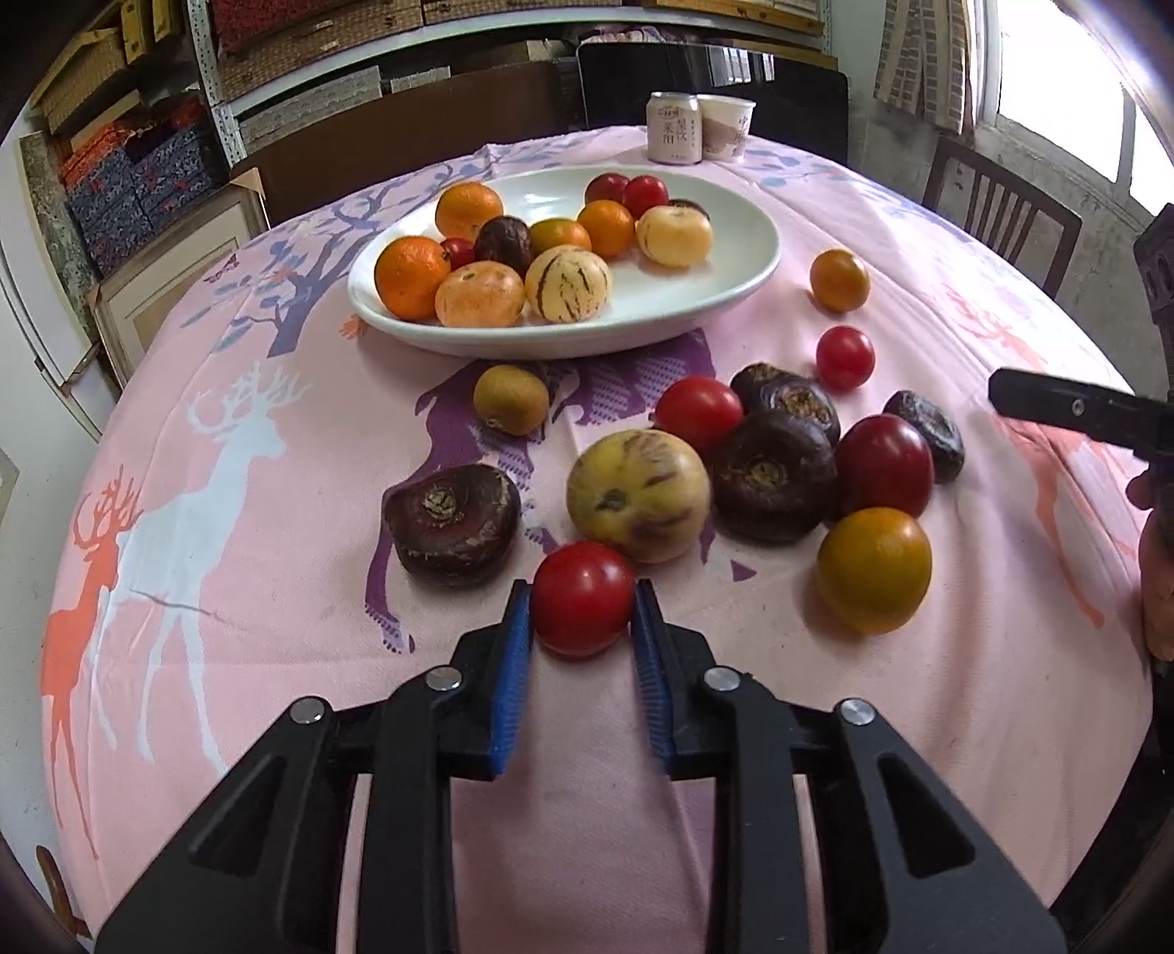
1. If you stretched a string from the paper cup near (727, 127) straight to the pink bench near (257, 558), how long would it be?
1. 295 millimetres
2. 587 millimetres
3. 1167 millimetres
2
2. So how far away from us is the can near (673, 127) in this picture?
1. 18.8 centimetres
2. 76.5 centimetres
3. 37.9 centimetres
3
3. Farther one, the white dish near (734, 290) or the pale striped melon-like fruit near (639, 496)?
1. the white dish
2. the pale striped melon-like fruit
1
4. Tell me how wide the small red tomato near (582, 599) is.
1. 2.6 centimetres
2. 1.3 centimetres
1
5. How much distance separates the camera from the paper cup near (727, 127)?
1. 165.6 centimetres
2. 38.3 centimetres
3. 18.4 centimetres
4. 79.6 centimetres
2
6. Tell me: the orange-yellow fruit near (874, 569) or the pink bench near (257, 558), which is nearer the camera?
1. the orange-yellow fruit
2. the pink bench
1
